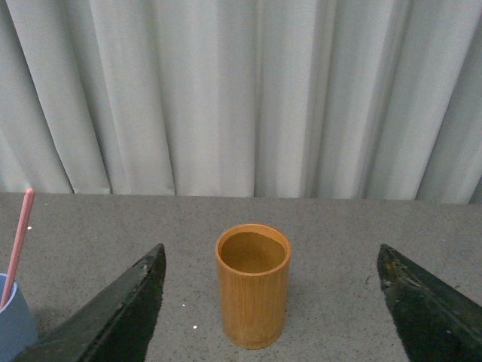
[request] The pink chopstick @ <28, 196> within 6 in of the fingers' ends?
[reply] nope
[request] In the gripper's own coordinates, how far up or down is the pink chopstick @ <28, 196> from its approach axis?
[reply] 3.7 in down
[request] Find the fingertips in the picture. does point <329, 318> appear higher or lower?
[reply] lower
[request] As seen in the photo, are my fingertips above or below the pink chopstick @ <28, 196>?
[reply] below
